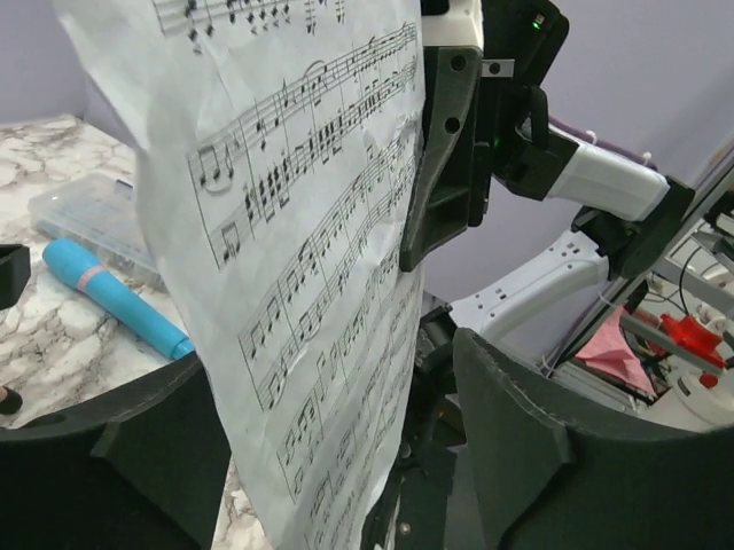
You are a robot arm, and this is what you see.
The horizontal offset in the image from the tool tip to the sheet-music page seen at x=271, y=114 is 0.6 in to the left.
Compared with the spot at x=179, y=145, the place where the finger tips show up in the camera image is lower.
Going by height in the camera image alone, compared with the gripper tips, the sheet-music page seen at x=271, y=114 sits higher.
